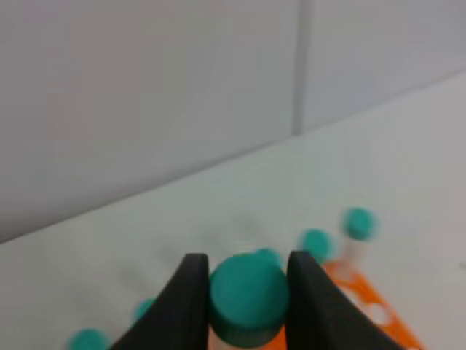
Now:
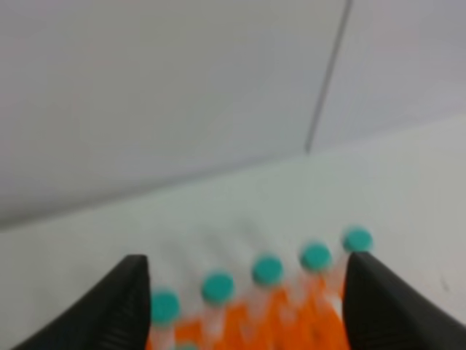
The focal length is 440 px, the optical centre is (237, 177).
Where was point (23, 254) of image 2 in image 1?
[13, 254]
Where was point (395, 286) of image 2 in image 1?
on the gripper
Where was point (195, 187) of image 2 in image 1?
[187, 168]
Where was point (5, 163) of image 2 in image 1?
out of view
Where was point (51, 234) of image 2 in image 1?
[40, 230]
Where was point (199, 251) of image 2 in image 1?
[196, 234]
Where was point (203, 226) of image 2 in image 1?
[198, 207]
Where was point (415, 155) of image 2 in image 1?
[416, 113]
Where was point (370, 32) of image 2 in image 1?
out of view
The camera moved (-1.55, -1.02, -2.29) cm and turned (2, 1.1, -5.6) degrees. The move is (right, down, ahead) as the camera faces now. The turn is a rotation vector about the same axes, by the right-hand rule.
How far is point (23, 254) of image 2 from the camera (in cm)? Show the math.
Match in image 1: (13, 254)
Lens distortion: small
Corrected for the turn = (13, 254) rotated by (-2, -1.1, 5.6) degrees = (-6, 248)
Shift in x = -6 - 23 = -29 px
Pixels from centre = -6 - 237 = -243 px
Depth = (focal length * move right - pixels from centre * move ahead) / shift = (440 * (-1.55) - (-243) * (-2.29)) / (-29) = (-682 - 556.47) / (-29) = -1238.47 / (-29) = 42.7 cm
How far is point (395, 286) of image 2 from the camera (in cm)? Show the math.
Match in image 1: it moves with the camera, so can't triangulate
Estimated depth: about 10.0 cm
